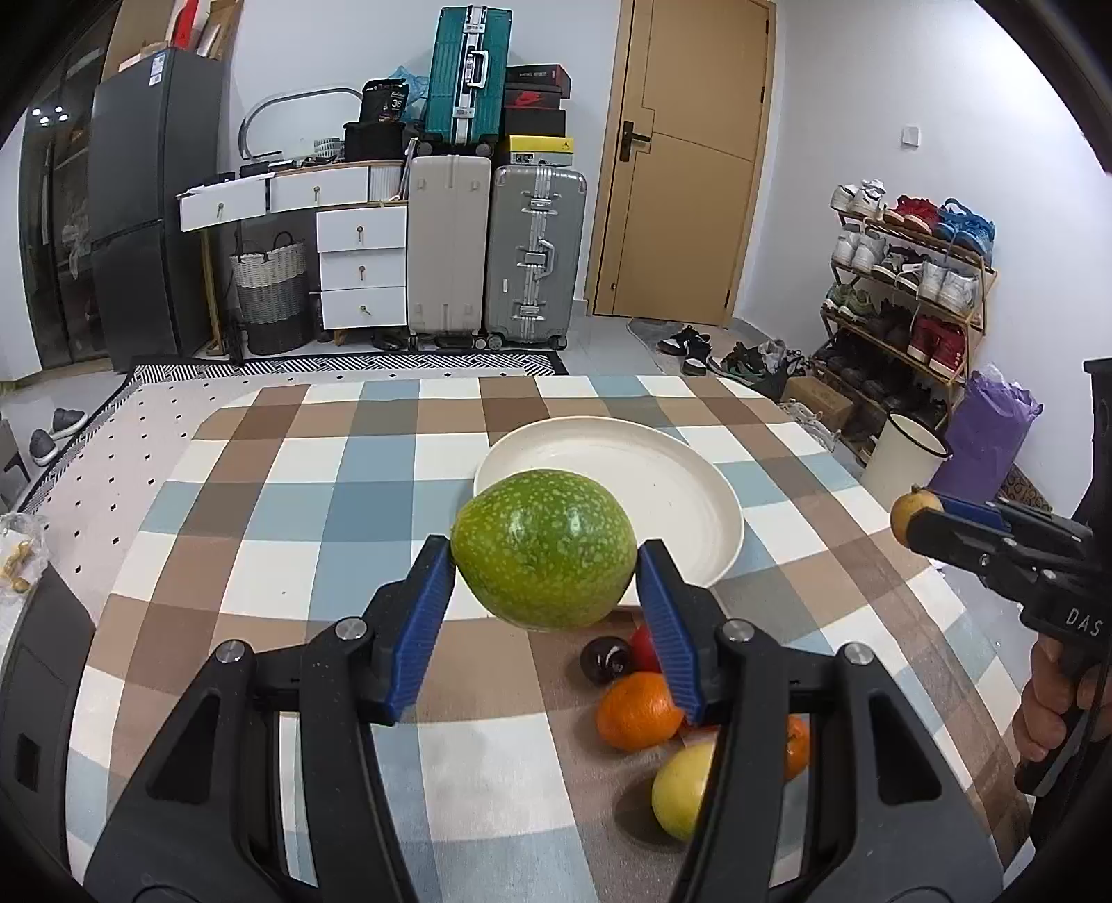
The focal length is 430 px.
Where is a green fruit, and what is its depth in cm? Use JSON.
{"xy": [542, 547], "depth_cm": 10.3}
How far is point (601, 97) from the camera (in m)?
1.523
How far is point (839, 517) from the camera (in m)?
0.331
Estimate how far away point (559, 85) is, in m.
1.251
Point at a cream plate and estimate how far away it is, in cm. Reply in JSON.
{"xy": [677, 499], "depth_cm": 33.3}
